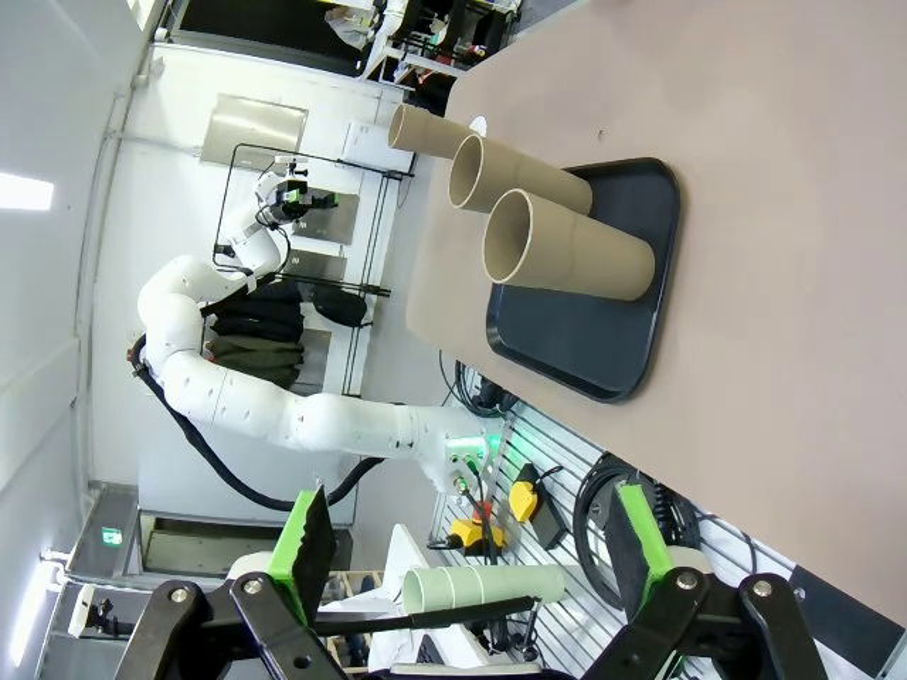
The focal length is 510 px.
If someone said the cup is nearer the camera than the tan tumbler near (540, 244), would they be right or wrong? wrong
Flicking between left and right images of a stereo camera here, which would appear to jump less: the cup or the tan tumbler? the cup
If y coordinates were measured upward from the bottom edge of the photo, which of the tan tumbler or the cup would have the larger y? the cup
